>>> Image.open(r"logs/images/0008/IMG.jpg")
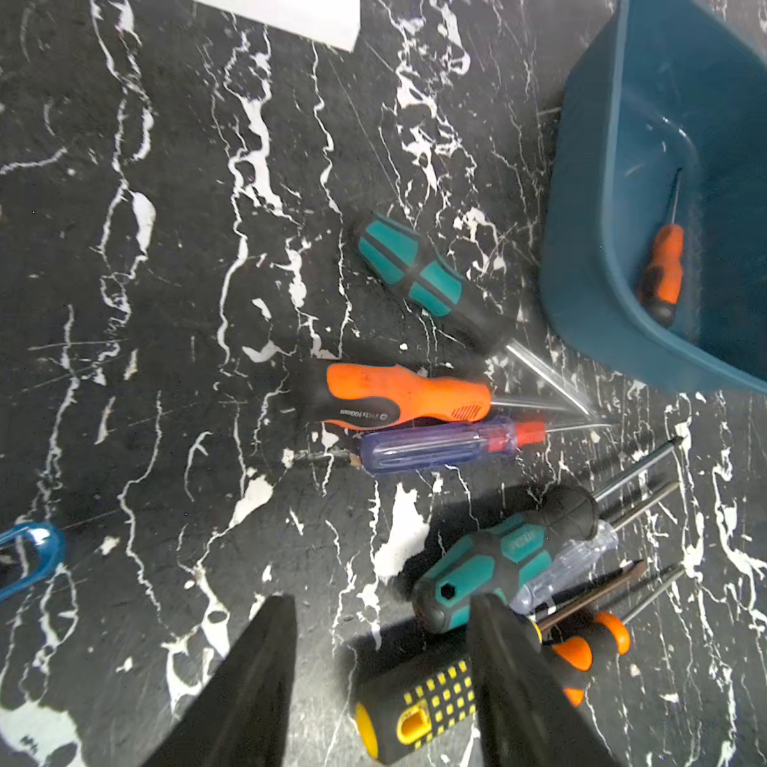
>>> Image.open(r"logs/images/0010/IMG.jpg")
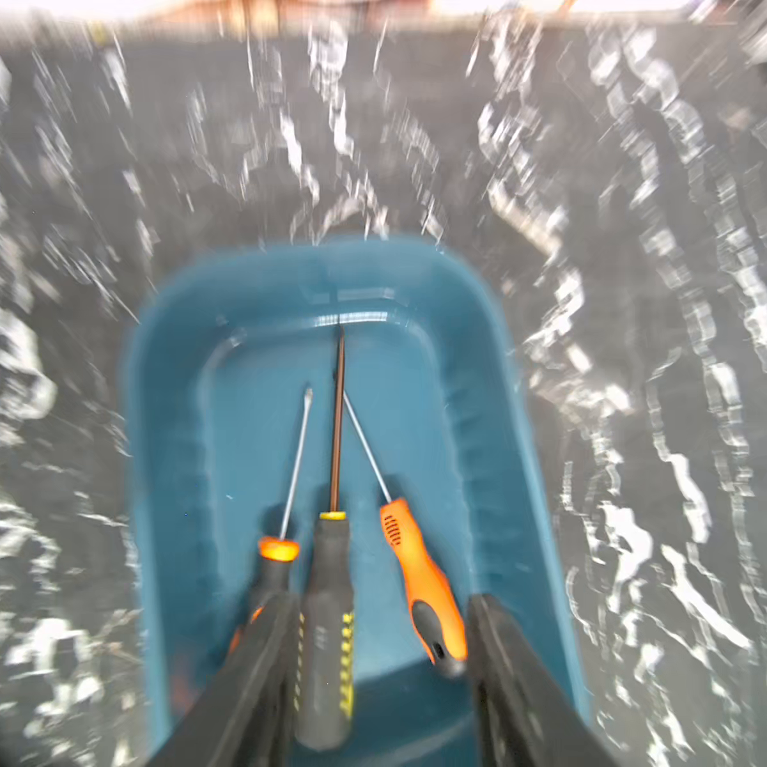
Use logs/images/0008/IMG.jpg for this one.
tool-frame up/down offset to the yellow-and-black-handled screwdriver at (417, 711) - 0.103 metres down
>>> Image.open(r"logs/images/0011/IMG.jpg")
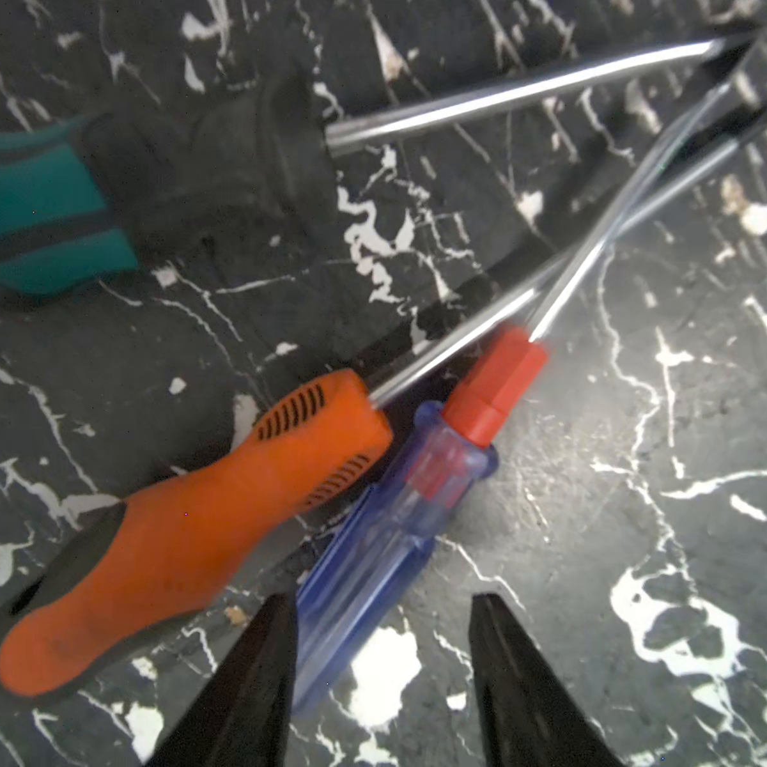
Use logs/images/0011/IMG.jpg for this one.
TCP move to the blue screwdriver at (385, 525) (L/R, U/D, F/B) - 0.000 metres left, 0.019 metres up, 0.007 metres forward
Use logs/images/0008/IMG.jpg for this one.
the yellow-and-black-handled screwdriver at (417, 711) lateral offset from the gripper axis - 0.013 metres right
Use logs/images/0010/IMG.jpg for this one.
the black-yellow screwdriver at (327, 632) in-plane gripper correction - 0.027 metres left, 0.099 metres down
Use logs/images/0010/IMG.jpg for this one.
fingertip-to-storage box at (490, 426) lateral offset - 0.053 metres right
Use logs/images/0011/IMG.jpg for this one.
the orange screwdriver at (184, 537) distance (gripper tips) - 0.046 metres
